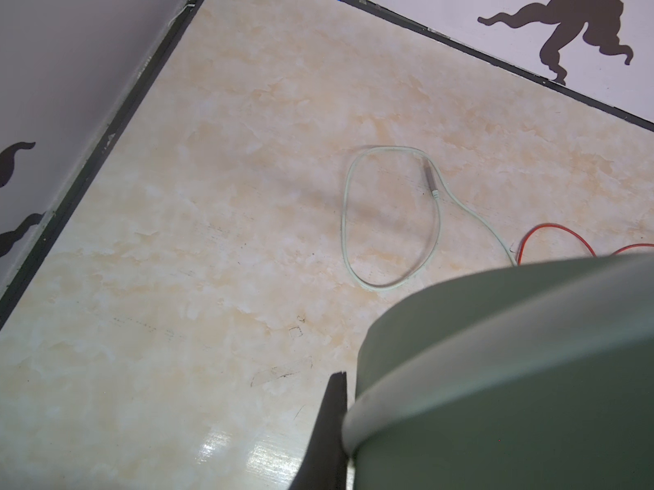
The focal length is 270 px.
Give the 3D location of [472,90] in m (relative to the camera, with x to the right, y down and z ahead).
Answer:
(0.236, -0.235, 0.414)

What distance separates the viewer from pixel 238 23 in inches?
16.27

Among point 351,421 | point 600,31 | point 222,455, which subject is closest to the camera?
point 351,421

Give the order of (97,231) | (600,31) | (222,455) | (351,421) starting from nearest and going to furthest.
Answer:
(351,421) < (222,455) < (97,231) < (600,31)

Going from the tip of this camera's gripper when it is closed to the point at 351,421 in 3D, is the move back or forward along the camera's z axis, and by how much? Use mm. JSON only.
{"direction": "back", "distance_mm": 25}

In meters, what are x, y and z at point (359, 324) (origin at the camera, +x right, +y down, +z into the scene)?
(0.042, 0.089, 0.336)

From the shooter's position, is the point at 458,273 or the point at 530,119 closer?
the point at 458,273

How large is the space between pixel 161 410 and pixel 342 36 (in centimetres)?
52.0

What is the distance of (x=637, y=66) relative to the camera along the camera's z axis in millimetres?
389

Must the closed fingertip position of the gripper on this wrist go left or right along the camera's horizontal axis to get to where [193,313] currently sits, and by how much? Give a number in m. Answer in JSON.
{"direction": "left", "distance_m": 0.157}

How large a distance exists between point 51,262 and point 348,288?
0.334 meters

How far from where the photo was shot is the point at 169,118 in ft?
1.235

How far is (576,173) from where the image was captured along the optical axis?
39.4 centimetres

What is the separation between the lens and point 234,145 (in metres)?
0.374

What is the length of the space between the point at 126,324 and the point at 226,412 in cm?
14.2

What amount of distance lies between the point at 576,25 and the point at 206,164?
585 mm

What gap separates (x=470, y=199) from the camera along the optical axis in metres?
0.376

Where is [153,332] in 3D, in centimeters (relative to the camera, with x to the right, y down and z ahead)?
(-18.9, 8.9, 32.5)

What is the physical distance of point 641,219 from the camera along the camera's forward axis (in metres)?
0.383

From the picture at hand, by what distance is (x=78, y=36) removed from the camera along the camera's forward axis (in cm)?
35.0

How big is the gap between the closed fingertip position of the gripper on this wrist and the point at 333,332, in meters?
0.242

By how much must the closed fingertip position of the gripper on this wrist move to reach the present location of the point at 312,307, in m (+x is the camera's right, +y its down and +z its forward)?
(-0.023, 0.023, 0.242)

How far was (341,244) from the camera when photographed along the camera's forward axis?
1.161 feet

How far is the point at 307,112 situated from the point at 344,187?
11.8cm

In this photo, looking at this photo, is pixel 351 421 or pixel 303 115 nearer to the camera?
pixel 351 421

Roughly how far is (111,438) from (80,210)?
0.234m

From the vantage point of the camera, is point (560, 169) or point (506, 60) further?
point (506, 60)
